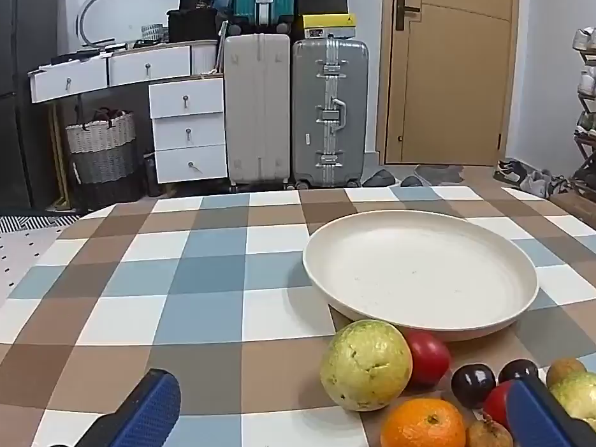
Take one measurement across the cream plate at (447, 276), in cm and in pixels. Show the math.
Real span ≈ 21.4 cm
Opposite edges: (306, 246), (535, 297)
Span in pixels = √((535 − 306)² + (297 − 246)²) = 235 px
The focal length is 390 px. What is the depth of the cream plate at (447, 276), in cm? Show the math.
Distance from the camera = focal length × real span / span in pixels = 390 × 21.4 / 235 = 35.5 cm
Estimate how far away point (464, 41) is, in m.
2.260
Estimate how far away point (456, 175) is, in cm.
247.4
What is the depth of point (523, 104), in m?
2.526
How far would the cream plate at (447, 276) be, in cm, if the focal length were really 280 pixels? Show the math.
Distance from the camera = focal length × real span / span in pixels = 280 × 21.4 / 235 = 25.5 cm
